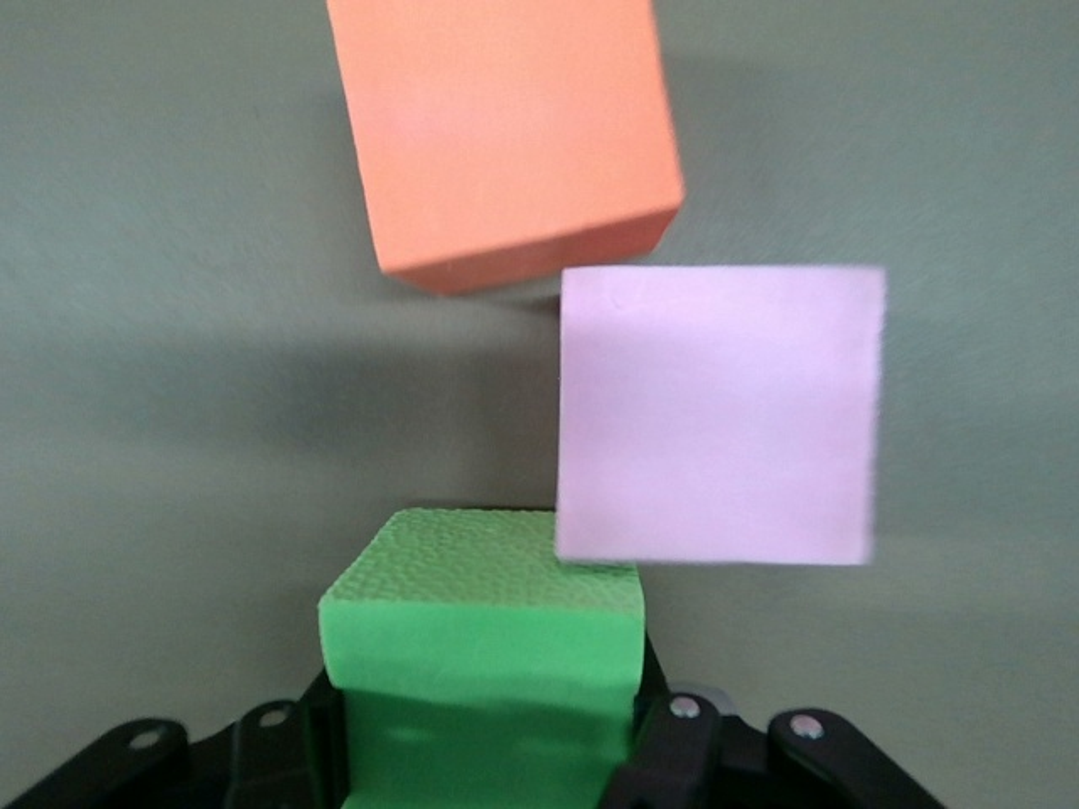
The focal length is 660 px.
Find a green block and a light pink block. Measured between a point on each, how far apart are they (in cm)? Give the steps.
Green block: pixel (481, 656), depth: about 12.4 cm
Light pink block: pixel (720, 386), depth: about 12.8 cm
Difference in the image plane: about 7.0 cm
Depth difference = 12.8 - 12.4 = 0.4 cm
Straight-line distance = sqrt(difference in the image plane^2 + depth difference^2) = sqrt(7.0^2 + 0.4^2) = 7.0 cm
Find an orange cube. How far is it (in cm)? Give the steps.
Position in the image: (515, 133)
Edges: (357, 153), (666, 99)
Apparent size = sqrt((666 - 357)^2 + (153 - 99)^2) = 314 px
Actual size: about 6.1 cm
Depth = focal length * actual size / apparent size = 660 * 6.1 / 314 = 12.8 cm
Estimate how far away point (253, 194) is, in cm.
19.0
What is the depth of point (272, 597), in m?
0.201
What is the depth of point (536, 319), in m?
0.187
